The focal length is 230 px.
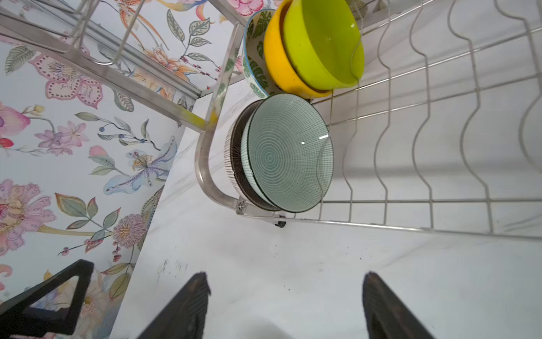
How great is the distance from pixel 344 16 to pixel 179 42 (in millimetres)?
497

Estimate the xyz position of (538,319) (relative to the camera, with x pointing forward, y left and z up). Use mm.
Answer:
(159, -183, -95)

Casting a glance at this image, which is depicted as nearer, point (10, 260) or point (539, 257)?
point (539, 257)

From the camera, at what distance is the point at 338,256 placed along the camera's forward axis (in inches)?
10.76

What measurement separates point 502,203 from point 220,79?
0.997 feet

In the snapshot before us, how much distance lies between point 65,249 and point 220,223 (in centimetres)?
47.1

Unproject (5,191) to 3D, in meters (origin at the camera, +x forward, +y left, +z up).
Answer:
(0.561, 0.598, -0.044)

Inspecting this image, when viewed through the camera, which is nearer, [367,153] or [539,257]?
[539,257]

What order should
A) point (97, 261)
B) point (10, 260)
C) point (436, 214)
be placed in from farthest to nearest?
1. point (97, 261)
2. point (10, 260)
3. point (436, 214)

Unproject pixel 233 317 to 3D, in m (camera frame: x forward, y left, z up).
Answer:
(0.361, 0.054, -0.201)

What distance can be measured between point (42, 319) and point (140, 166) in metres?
0.549

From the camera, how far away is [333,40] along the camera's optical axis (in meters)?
0.281

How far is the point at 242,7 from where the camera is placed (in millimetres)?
453

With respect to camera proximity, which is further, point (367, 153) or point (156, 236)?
point (156, 236)

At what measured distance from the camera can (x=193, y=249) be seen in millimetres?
497

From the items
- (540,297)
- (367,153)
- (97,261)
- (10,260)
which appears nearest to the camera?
(540,297)

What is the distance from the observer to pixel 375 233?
25.1 cm

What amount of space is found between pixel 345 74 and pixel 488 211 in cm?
18.5

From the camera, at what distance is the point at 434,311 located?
0.653 ft

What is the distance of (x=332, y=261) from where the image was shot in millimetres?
276

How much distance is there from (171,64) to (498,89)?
30.17 inches

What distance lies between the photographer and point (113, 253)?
2.319 ft

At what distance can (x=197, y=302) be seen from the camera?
0.089 meters
